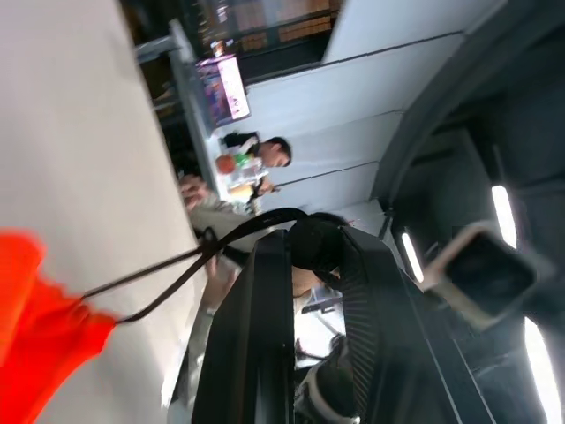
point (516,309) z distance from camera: 185 millimeters.
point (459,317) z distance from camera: 205 millimeters.
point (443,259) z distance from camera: 207 millimeters.
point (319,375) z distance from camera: 297 millimeters.
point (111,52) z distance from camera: 449 millimeters.
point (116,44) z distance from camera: 477 millimeters.
